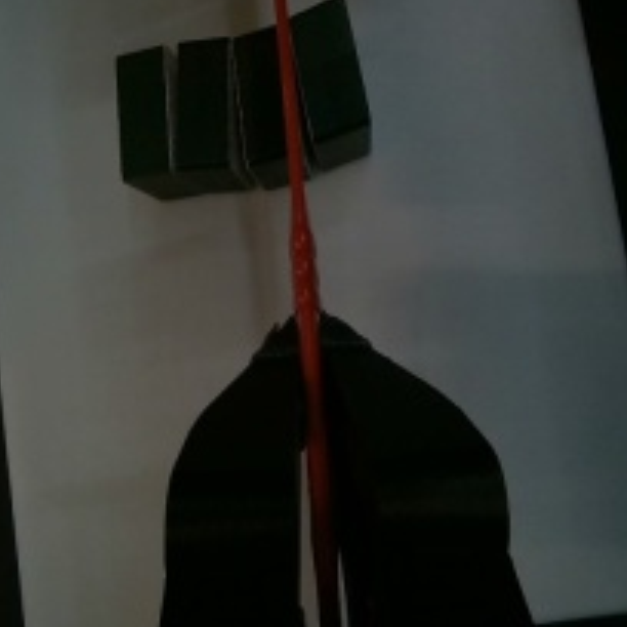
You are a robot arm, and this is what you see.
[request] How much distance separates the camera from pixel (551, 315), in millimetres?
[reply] 198 millimetres
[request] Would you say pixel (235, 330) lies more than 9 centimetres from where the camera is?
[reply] yep
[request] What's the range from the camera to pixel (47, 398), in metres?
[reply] 0.223 metres
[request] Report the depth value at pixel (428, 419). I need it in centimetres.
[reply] 8.5 centimetres
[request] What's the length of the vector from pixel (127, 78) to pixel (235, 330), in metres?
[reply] 0.090 metres
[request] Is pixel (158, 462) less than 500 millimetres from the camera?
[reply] yep
